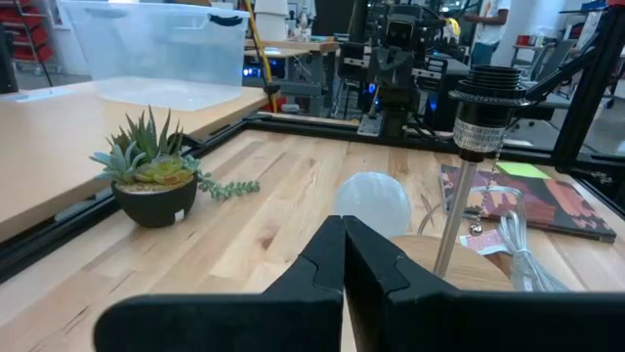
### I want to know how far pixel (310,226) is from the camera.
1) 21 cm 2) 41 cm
2

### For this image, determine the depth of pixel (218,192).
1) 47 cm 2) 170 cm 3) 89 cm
1

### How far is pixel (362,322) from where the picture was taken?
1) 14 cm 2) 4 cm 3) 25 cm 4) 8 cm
4

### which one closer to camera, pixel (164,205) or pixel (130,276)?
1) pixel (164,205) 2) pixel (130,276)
2

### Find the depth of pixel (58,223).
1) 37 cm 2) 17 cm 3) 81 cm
1

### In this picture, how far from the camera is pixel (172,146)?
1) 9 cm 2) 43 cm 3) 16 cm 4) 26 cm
2

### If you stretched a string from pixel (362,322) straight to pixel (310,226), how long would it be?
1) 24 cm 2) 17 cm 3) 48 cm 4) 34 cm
4

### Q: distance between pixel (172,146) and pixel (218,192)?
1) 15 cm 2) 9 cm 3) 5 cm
2

